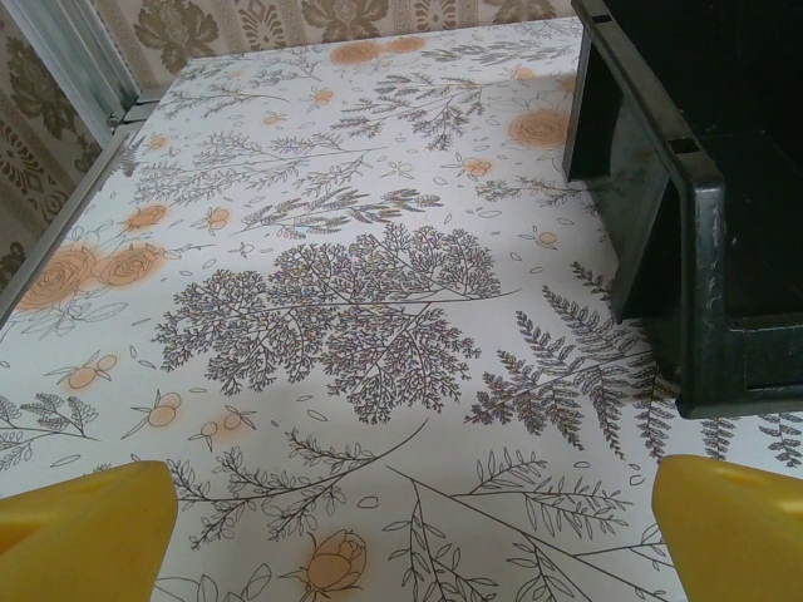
Q: How far must the fingertips go to be at the black bin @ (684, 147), in centimetres? Reply in plain English.
A: Distance from the fingertips to the black bin: 11.8 centimetres.
